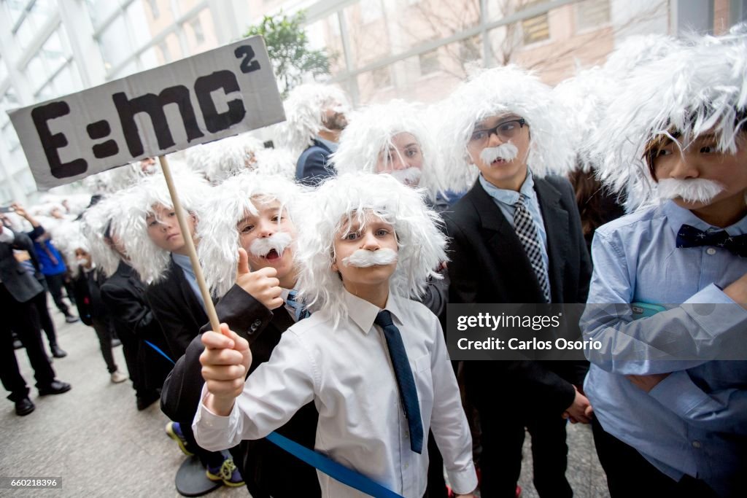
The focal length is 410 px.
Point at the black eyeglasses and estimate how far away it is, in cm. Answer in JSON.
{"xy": [497, 130], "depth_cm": 102.4}
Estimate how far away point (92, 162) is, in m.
0.615
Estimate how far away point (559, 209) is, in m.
1.056
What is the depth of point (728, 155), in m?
0.660
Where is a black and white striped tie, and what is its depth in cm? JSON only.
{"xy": [531, 244], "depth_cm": 102.2}
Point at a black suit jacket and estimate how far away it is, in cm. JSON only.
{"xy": [516, 281], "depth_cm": 99.8}
